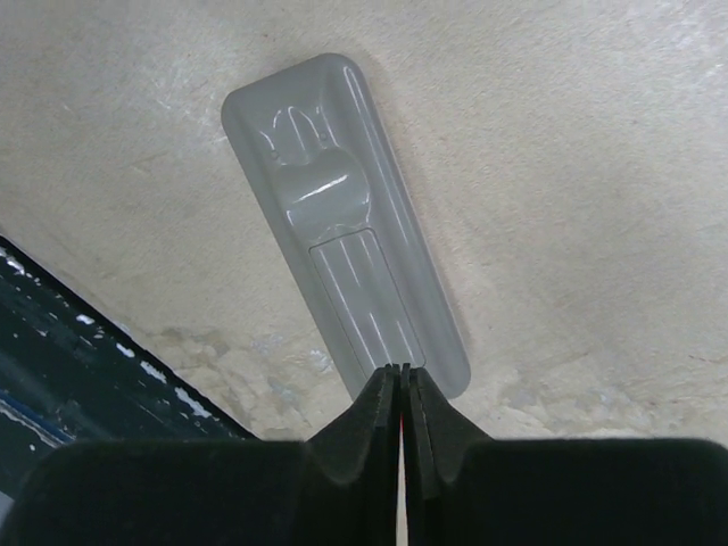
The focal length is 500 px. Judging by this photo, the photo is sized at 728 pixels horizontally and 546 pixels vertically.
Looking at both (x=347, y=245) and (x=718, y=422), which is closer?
(x=347, y=245)

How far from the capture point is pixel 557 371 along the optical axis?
20.0 centimetres

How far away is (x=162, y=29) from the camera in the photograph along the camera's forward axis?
0.172 metres

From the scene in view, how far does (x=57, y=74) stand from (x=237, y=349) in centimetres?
12.0

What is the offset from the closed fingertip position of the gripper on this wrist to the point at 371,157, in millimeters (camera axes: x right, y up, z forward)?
(-9, 65, 11)

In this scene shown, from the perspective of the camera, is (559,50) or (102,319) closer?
(559,50)

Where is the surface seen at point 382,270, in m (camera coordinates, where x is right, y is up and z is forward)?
(0.007, 0.001, 0.169)

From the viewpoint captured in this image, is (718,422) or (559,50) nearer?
(559,50)

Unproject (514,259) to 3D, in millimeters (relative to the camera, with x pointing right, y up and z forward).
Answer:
(58, 5, 184)

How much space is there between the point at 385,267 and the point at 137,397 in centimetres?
13.6

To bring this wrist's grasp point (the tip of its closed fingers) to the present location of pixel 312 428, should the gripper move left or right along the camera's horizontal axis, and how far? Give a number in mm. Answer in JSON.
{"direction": "left", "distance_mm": 35}

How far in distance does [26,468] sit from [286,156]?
0.674ft

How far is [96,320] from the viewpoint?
0.218 metres

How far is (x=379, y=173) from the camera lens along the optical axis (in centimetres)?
16.0

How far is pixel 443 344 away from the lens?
0.180m

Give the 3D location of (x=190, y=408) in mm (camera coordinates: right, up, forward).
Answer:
(-77, -61, 228)

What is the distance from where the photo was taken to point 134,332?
8.62 inches

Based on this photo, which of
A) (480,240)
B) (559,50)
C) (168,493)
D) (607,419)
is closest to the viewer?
(168,493)

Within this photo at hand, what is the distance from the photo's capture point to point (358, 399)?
0.110 metres

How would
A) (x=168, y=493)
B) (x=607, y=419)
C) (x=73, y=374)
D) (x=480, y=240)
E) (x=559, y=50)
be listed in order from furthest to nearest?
(x=73, y=374) → (x=607, y=419) → (x=480, y=240) → (x=559, y=50) → (x=168, y=493)

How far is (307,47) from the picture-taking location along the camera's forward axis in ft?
0.549

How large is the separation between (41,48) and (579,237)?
201 mm

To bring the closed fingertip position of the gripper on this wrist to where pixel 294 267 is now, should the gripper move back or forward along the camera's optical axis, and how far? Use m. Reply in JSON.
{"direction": "forward", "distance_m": 0.031}

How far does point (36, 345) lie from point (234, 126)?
0.141m

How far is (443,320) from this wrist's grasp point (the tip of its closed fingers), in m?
0.038

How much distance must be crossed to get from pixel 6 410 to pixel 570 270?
0.825ft

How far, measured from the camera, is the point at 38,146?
0.633ft
